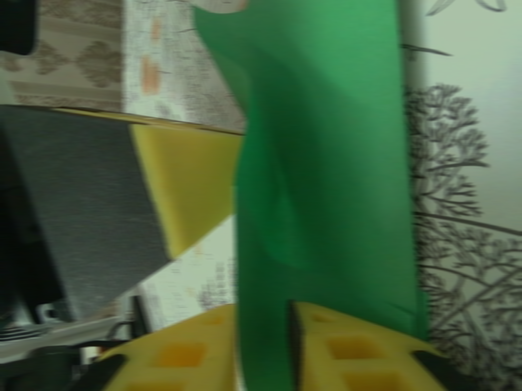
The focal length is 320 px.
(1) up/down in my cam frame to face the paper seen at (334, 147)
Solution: Up.
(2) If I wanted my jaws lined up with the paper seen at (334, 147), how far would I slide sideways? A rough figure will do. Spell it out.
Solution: Right two centimetres.
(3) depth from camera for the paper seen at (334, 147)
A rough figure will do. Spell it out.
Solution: Eight centimetres.
